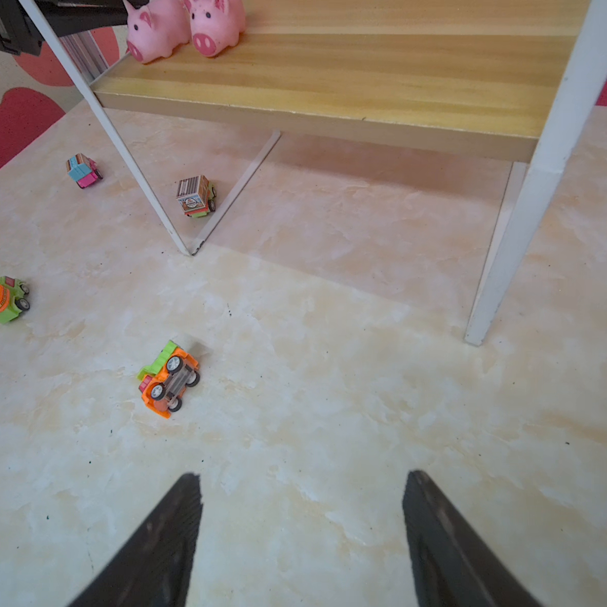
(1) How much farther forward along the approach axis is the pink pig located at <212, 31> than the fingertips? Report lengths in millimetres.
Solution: About 202 millimetres.
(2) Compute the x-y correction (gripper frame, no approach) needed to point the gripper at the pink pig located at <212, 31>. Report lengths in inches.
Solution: Left: 2.1 inches and up: 5.0 inches.
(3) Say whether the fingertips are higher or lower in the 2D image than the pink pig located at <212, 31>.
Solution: Lower.
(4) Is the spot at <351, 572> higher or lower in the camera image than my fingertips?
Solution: Lower.
